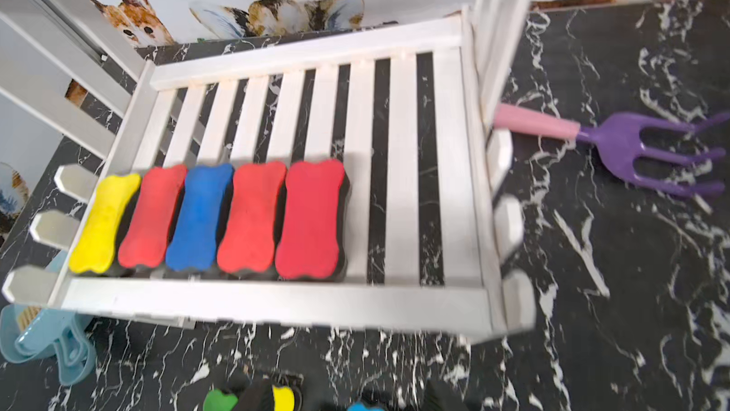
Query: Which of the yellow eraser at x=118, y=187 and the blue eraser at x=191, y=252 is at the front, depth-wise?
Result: The blue eraser, I think.
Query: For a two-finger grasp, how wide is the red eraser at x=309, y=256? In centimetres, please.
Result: 3.6 centimetres
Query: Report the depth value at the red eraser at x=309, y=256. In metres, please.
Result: About 0.176 metres.
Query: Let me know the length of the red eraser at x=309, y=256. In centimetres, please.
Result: Looks like 7.0 centimetres.
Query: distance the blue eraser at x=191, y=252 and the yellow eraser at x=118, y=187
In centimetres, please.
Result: roughly 9.2 centimetres
